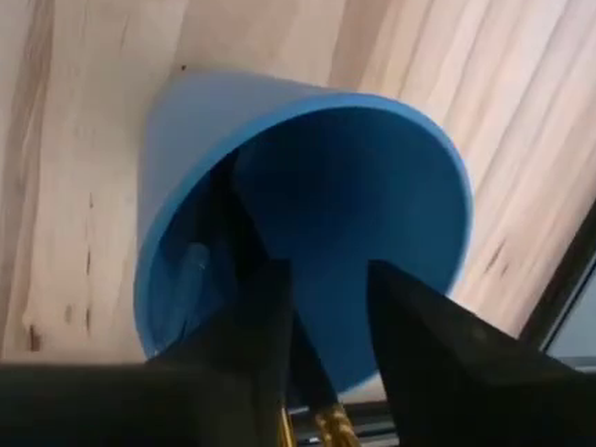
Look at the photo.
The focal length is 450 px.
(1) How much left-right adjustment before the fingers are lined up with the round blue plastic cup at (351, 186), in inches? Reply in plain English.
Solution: Roughly 0.3 inches to the right.
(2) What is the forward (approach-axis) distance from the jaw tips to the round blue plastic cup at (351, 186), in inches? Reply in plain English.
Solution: 1.8 inches from the fingertips.
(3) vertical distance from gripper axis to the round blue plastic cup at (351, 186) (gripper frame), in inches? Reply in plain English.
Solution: Shift 0.3 inches up to line up.
